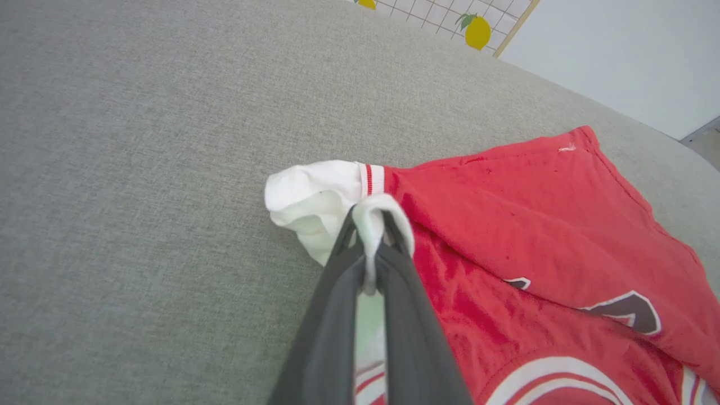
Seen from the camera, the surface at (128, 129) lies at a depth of 159 millimetres.
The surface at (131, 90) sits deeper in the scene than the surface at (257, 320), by 38 millimetres.
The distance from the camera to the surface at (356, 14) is 306 millimetres.
